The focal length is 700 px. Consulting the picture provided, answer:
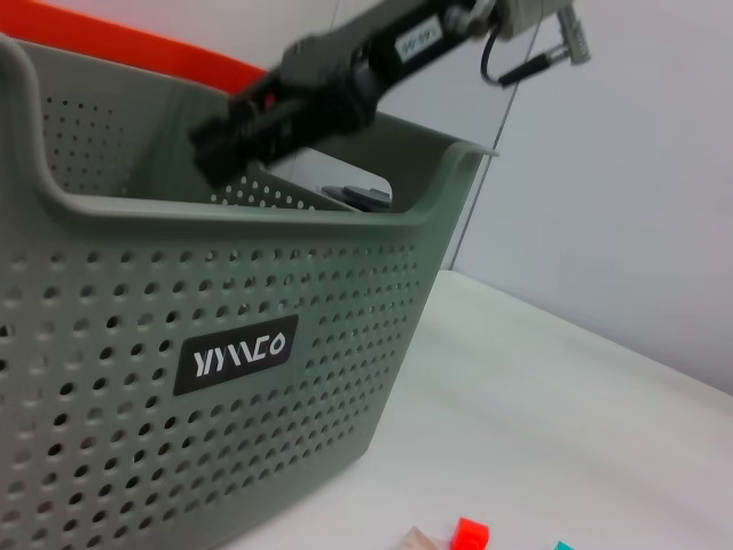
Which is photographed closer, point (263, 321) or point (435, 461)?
point (263, 321)

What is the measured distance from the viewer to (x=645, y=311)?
861 millimetres

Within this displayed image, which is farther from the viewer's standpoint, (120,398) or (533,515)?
(533,515)

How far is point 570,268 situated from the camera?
0.900 meters

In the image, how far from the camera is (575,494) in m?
0.460

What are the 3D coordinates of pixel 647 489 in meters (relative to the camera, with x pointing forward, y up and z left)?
(0.500, -0.149, -0.205)

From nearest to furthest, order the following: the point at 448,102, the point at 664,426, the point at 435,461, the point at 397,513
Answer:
the point at 397,513 < the point at 435,461 < the point at 664,426 < the point at 448,102

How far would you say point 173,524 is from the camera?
0.868 ft

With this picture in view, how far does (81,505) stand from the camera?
8.82 inches

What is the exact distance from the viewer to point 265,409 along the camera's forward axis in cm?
28.2

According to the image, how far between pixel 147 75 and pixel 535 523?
371 millimetres

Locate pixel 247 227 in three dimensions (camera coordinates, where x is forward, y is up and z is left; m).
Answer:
(0.228, 0.017, 0.036)

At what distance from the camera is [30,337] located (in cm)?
18.7

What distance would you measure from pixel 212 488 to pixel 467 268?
0.734 meters

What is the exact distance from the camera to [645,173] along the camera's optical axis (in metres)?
0.844

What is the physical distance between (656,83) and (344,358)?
67.3cm

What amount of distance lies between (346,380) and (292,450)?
4.1 centimetres

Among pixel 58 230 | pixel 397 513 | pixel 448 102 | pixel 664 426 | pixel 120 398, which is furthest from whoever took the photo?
pixel 448 102

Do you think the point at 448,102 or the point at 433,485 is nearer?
the point at 433,485

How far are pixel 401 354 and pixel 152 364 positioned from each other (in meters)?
0.184

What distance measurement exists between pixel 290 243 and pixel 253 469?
10.4 centimetres

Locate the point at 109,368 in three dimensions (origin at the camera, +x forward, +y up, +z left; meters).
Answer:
(0.210, -0.027, 0.075)

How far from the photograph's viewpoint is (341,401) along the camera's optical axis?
33.8 cm
